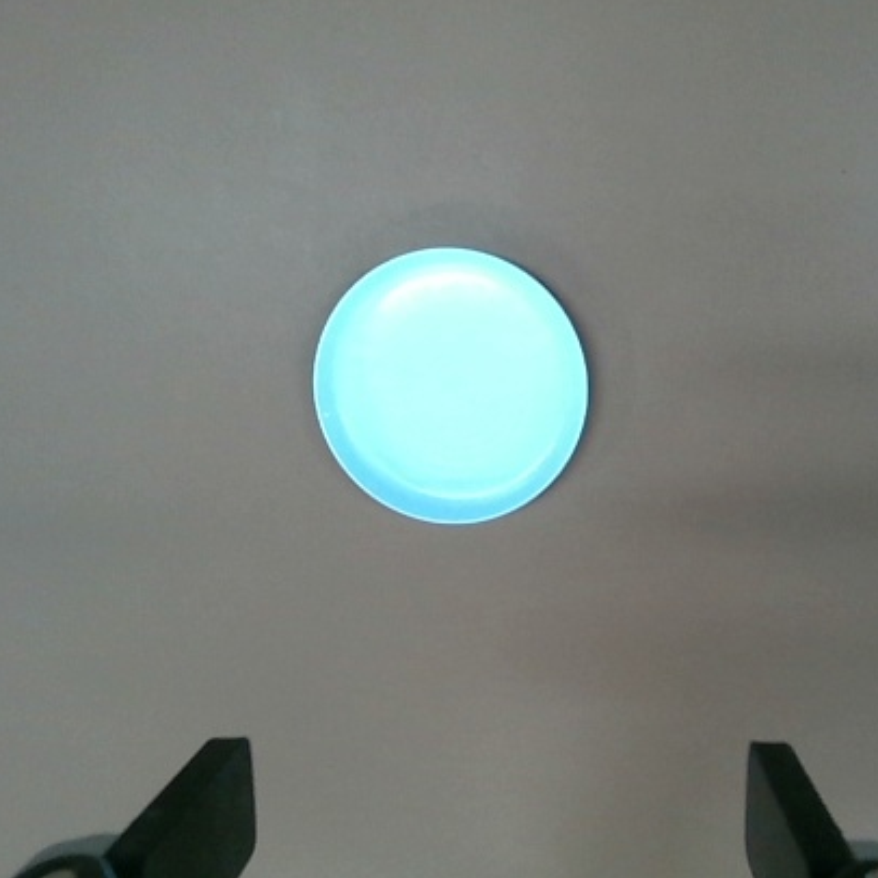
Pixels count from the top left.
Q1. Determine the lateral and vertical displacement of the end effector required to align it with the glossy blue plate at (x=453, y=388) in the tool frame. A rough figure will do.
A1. 6 cm to the left / 8 cm up

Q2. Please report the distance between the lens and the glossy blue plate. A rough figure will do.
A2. 57 cm

